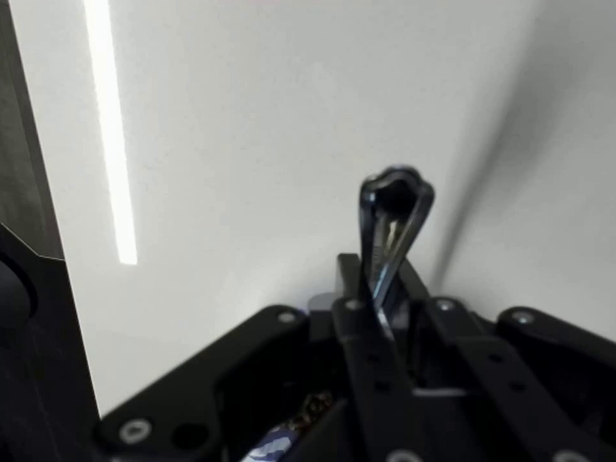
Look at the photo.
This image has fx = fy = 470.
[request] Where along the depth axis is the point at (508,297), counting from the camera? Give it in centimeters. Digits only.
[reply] 25.1
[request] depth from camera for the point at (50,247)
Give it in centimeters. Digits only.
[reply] 141.3
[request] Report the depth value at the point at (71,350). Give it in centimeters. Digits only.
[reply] 166.6
